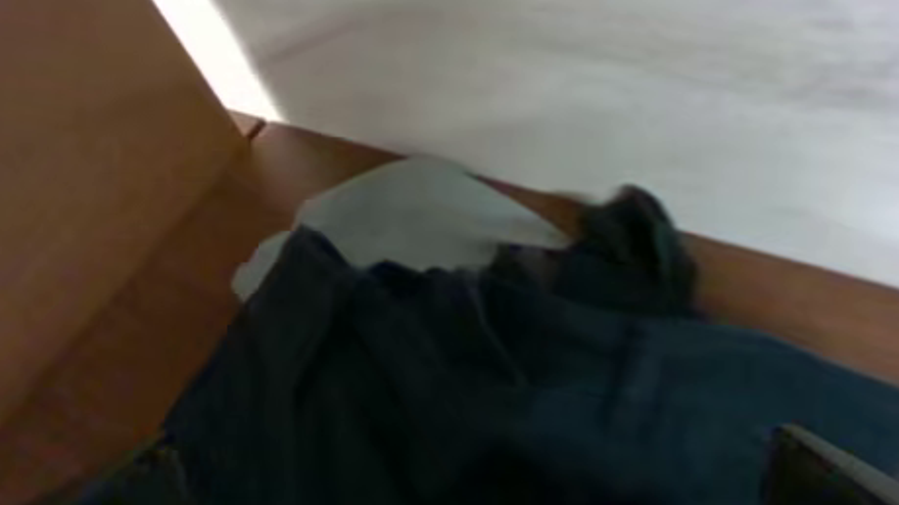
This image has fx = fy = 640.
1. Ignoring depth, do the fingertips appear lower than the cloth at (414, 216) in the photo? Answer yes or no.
Yes.
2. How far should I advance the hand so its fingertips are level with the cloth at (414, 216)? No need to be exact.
About 31 centimetres.
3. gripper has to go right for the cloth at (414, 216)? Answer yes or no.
No.
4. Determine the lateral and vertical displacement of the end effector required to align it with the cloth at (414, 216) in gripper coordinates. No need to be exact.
Left: 4 centimetres, down: 10 centimetres.
